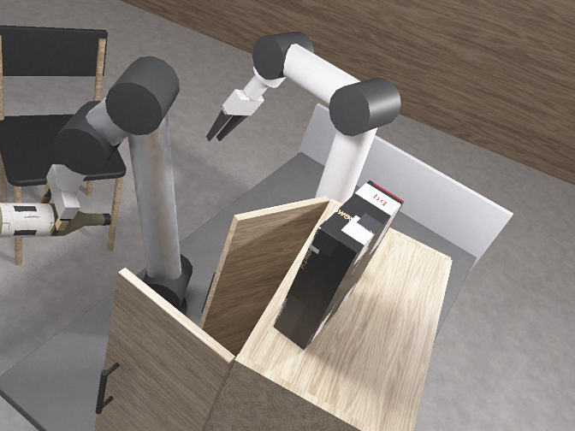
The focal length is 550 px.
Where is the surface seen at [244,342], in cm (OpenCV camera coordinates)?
(-10.2, 30.0, 130.4)

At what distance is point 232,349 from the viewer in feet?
4.246

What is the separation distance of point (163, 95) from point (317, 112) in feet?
3.691

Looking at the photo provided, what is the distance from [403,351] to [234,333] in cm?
49.7

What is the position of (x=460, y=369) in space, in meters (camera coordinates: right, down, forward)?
(0.786, 0.698, 2.564)

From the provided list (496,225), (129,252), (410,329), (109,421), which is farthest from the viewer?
(129,252)

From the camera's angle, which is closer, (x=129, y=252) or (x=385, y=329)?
(x=385, y=329)

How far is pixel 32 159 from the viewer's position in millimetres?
2059

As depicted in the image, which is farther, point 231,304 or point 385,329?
point 231,304

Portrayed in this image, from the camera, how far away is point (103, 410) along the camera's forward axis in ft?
3.361

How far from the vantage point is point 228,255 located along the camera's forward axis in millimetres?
1011

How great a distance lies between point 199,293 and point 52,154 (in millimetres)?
1027

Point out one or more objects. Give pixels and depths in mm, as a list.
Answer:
- box [335,262]: 686 mm
- bottle [26,220]: 1173 mm

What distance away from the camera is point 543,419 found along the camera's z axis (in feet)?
8.178

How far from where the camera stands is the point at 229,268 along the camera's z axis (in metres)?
1.043

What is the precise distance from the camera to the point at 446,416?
7.681 feet

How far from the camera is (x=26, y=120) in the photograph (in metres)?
2.219

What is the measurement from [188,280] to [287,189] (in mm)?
701
